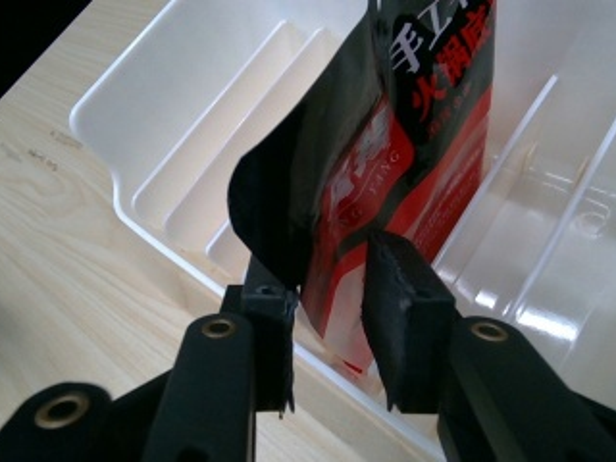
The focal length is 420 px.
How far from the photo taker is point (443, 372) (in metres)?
0.075

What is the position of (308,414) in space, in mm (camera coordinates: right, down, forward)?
(0, 82, 187)

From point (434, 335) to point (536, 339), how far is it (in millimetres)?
125

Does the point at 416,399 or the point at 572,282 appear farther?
the point at 572,282

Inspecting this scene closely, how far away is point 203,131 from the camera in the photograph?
7.91 inches

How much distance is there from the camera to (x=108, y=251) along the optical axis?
26.9 cm

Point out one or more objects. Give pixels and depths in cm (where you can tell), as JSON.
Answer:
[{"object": "tray", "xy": [170, 181], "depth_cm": 19.8}, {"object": "pouch", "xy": [391, 145]}]

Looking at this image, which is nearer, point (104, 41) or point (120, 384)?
point (120, 384)

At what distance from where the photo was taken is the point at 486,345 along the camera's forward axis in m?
0.067

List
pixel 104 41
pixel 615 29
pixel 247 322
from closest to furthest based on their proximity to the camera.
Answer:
pixel 247 322 → pixel 615 29 → pixel 104 41

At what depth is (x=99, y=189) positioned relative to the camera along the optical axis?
300 mm

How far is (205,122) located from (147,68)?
0.133 feet

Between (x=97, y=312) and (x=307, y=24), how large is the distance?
0.673ft

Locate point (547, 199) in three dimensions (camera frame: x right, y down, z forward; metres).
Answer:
(0.109, -0.014, 0.195)

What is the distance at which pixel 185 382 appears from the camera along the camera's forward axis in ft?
0.189

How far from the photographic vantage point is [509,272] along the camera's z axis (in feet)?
0.612

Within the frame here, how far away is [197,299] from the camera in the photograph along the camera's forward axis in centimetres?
23.2

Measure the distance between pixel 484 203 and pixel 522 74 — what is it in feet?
0.181
